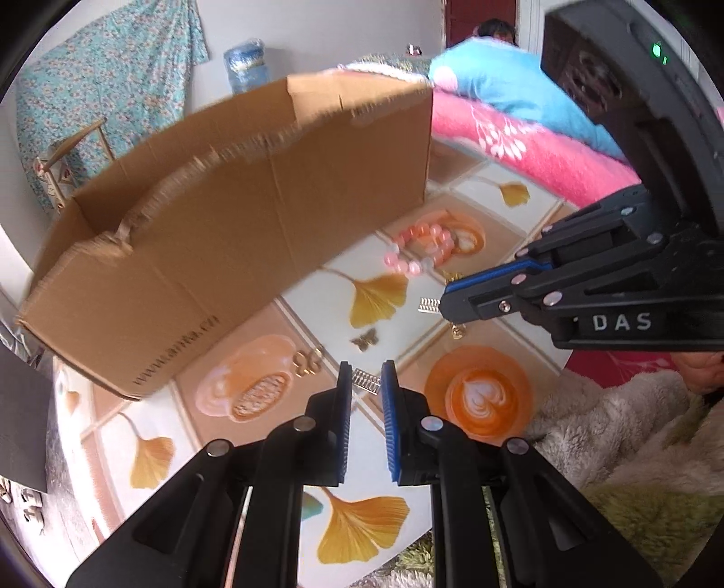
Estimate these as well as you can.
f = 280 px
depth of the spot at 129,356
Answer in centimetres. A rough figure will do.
Roughly 12 centimetres from the viewpoint.
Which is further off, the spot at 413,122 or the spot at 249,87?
I think the spot at 249,87.
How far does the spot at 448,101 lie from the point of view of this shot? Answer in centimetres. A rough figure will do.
Close to 38 centimetres.
